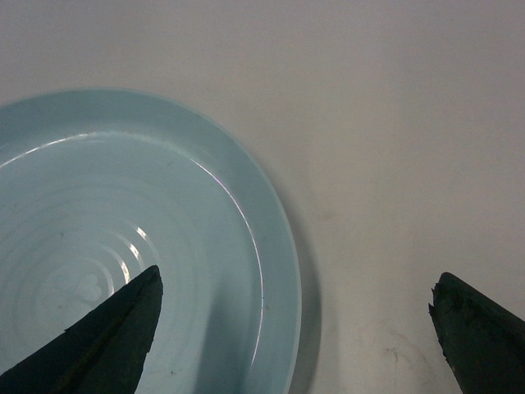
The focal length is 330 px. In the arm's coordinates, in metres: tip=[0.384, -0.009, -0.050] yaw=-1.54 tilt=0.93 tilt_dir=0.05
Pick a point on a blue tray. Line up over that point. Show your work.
Blue tray: at (124, 247)
Going straight down, the gripper lands at: (292, 290)
Offset right in the picture ≈ -0.070 m
Offset up in the picture ≈ 0.017 m
Picture right, in the arm's axes = (cos(yaw), sin(yaw)) = (cos(-1.54), sin(-1.54)) = (0.031, -1.000)
Picture up, in the arm's axes = (-sin(yaw), cos(yaw)) = (1.000, 0.031)
Move = offset right × picture right + offset up × picture up = -0.070 × (0.031, -1.000) + 0.017 × (1.000, 0.031) = (0.015, 0.071) m
Target = tip + move = (0.384, -0.009) + (0.015, 0.071) = (0.399, 0.062) m
Length of the move = √(0.015² + 0.071²) = 0.073 m
Lined up before moving (within 0.02 m)? 0.073 ≥ 0.02, so no
